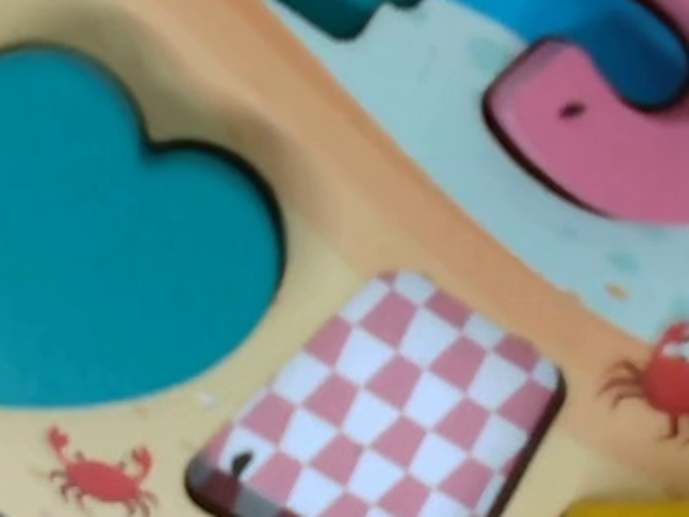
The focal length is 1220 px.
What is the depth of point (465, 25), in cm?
11.7
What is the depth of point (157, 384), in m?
0.13
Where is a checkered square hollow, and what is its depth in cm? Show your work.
Location: (371, 465)
Edge pixels: (281, 372), (501, 502)
Size in pixels = √((501 - 281)² + (502 - 372)²) = 256 px
True size ≈ 3.0 cm
Distance from the camera = focal length · true size / size in pixels = 1220 · 3.0 / 256 = 14.3 cm
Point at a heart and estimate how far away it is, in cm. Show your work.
Location: (98, 262)
Edge pixels: (52, 47), (139, 395)
Size in pixels = √((139 - 52)² + (395 - 47)²) = 359 px
True size ≈ 3.6 cm
Distance from the camera = focal length · true size / size in pixels = 1220 · 3.6 / 359 = 12.2 cm
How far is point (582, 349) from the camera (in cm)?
13.0
